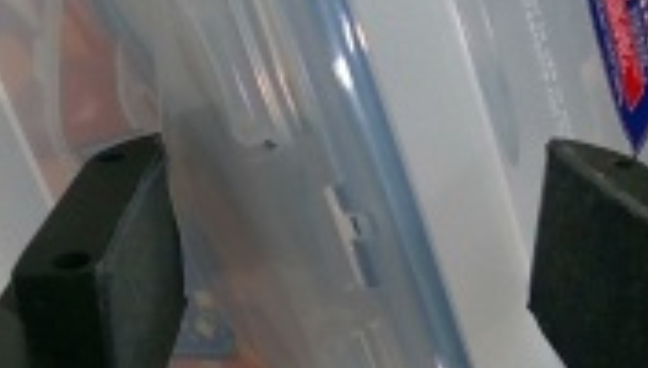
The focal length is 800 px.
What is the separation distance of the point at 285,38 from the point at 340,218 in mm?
22

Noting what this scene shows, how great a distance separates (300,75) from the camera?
0.307 ft

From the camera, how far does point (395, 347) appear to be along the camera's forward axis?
3.94 inches

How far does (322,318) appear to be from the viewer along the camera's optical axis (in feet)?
0.340

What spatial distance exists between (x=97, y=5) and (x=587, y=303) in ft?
0.242

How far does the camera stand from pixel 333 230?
0.319 feet

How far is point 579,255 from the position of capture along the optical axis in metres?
0.095

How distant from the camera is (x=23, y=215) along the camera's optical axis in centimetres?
15.2

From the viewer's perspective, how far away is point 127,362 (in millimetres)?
80

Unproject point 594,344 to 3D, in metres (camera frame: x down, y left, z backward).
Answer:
(0.019, -0.031, -0.092)

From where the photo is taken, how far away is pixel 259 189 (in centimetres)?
10.1

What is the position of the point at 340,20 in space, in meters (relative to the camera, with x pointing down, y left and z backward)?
(-0.018, -0.002, -0.092)

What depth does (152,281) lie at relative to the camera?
92 mm

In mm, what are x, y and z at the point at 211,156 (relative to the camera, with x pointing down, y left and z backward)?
(-3, 15, -103)
